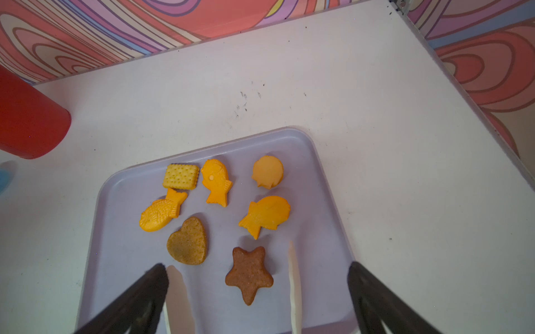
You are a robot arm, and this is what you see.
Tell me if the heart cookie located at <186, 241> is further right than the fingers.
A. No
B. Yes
A
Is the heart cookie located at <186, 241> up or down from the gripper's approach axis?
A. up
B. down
B
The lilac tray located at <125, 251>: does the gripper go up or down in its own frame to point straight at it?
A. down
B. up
A
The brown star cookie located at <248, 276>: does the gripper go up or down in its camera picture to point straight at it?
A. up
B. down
B
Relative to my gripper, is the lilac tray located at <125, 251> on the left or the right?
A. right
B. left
B
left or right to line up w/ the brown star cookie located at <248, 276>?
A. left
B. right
A
